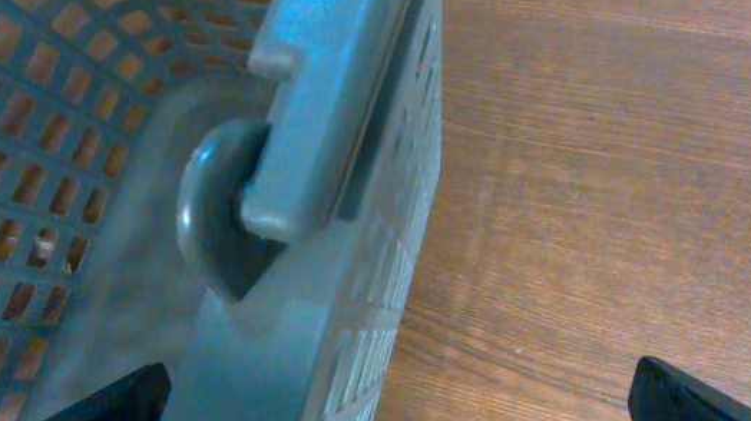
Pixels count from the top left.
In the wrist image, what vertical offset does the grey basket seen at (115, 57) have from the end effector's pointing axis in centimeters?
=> Up 3.5 centimeters
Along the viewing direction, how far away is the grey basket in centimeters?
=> Approx. 31.9 centimeters
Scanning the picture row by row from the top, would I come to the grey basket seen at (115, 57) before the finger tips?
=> Yes
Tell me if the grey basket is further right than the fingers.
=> No
